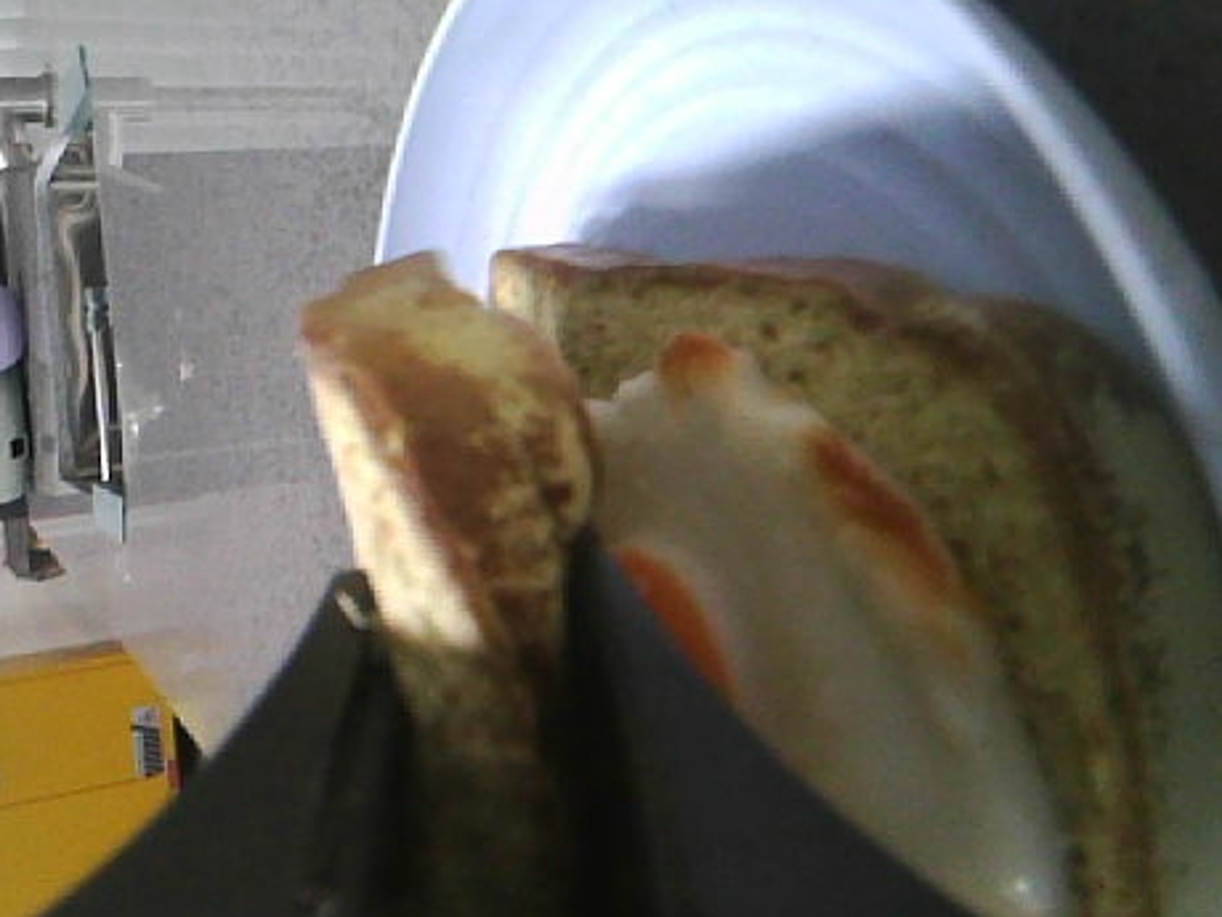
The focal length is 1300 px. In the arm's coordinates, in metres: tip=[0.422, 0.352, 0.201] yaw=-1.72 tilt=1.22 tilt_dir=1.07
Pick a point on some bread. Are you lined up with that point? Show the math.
Bread: pixel (955, 389)
Spot straight below the gripper: (880, 611)
Offset right in the image ≈ 0.003 m
Offset up in the image ≈ 0.022 m
Image right, in the arm's axes = (cos(yaw), sin(yaw)) = (cos(-1.72), sin(-1.72)) = (-0.149, -0.989)
Image up, in the arm's axes = (-sin(yaw), cos(yaw)) = (0.989, -0.149)
Move = offset right × image right + offset up × image up = 0.003 × (-0.149, -0.989) + 0.022 × (0.989, -0.149) = (0.021, -0.006) m
Goal = tip + move = (0.422, 0.352) + (0.021, -0.006) = (0.443, 0.346) m
Length of the move = √(0.021² + (-0.006)²) = 0.022 m
Lined up (within 0.02 m)? 0.022 ≥ 0.02, so no
